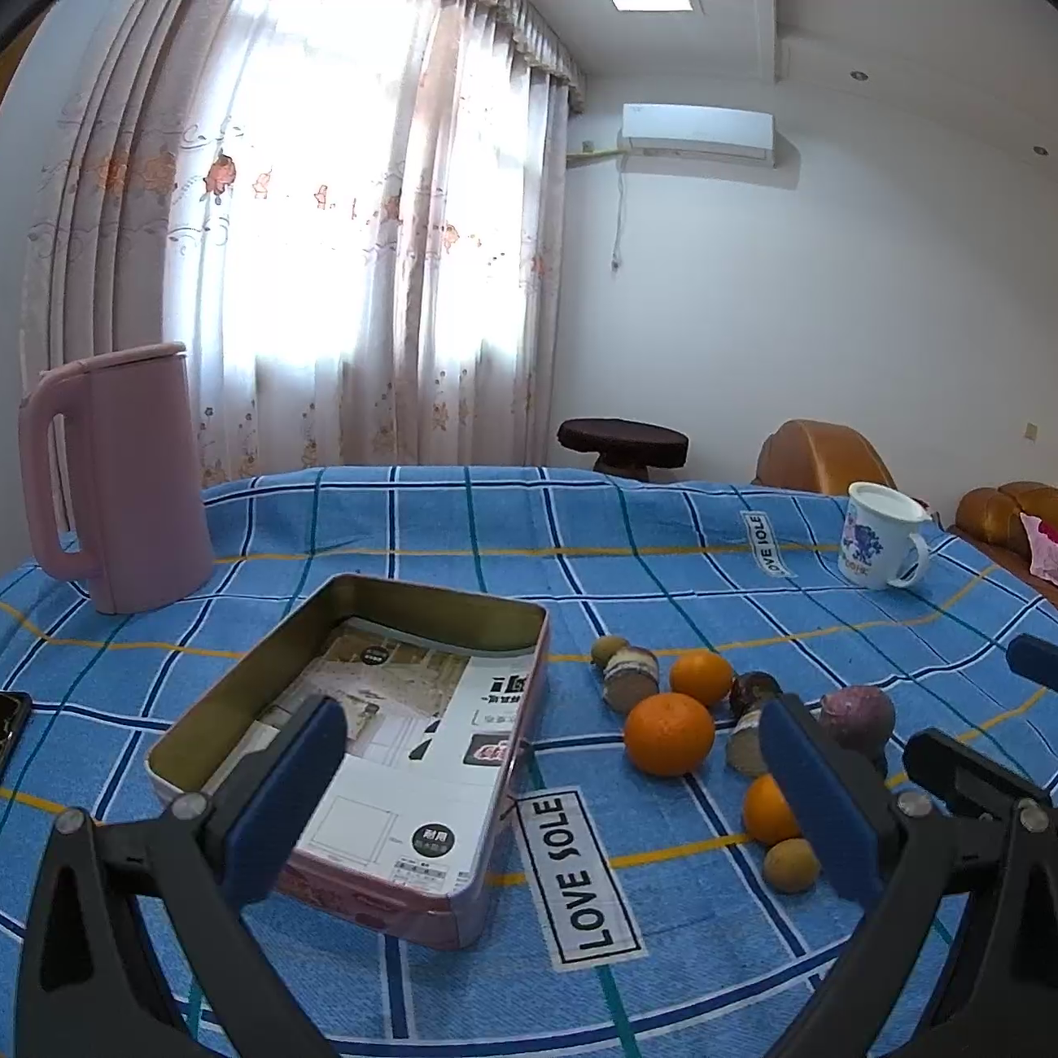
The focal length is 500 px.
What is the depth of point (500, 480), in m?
0.50
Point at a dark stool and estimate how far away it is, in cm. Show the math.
Position in the image: (626, 446)
Edges: (557, 436), (685, 459)
Apparent span = √((685 - 557)² + (459 - 436)²) = 130 px
Real span ≈ 58.1 cm
Depth = focal length · real span / apparent span = 500 · 58.1 / 130 = 223.5 cm
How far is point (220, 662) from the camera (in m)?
0.27
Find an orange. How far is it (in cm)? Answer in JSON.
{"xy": [666, 729], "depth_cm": 23.0}
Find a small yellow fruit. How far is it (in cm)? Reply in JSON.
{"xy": [789, 865], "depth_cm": 16.5}
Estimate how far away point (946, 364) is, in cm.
189.0
